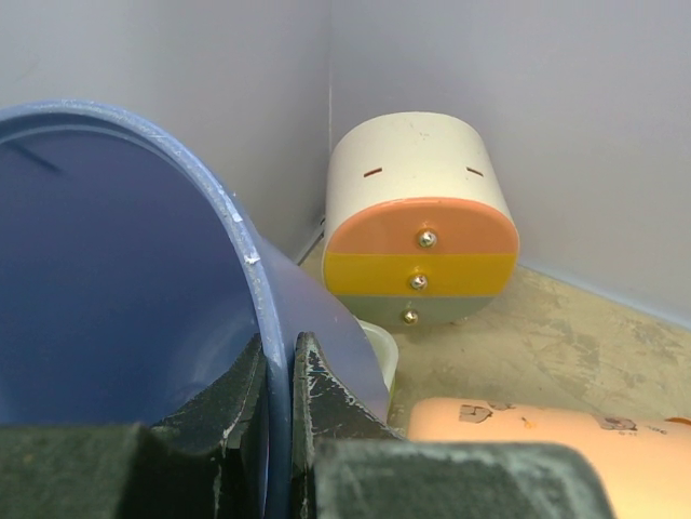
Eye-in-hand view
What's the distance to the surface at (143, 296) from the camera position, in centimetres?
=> About 25.4 centimetres from the camera.
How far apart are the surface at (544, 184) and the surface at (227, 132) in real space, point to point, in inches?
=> Estimated: 17.1 inches.
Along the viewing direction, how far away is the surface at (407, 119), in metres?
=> 0.586 metres, roughly.
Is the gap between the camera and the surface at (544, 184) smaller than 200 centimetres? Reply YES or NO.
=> YES.
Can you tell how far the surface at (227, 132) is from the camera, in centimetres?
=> Somewhere near 53.7 centimetres.
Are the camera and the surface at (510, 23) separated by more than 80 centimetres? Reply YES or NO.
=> NO.
